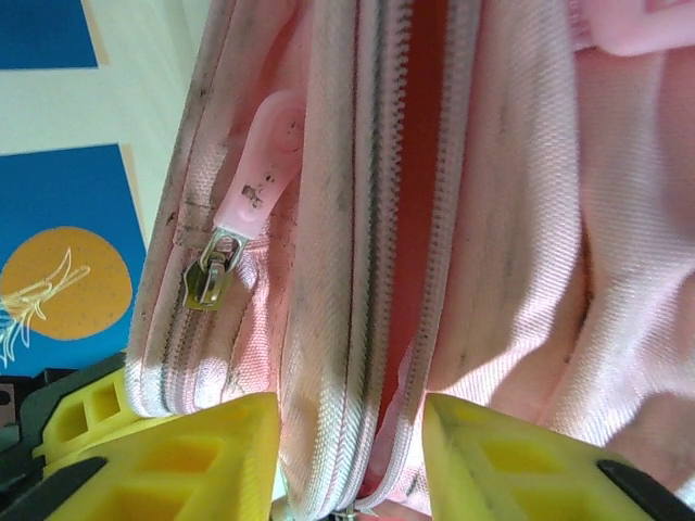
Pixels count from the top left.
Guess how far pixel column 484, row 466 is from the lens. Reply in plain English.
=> The depth of pixel column 484, row 466 is 62 mm.
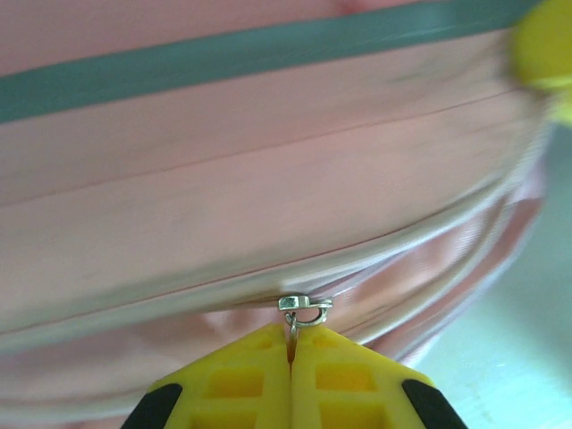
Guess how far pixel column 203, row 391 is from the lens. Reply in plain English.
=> The depth of pixel column 203, row 391 is 62 mm.
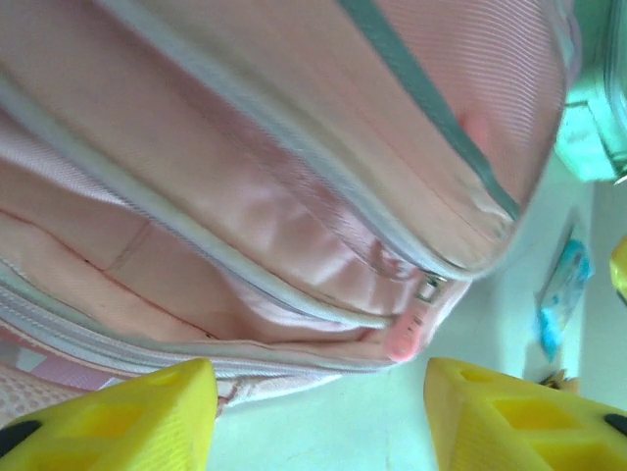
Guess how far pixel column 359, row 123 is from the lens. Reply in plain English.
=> The depth of pixel column 359, row 123 is 127 mm.
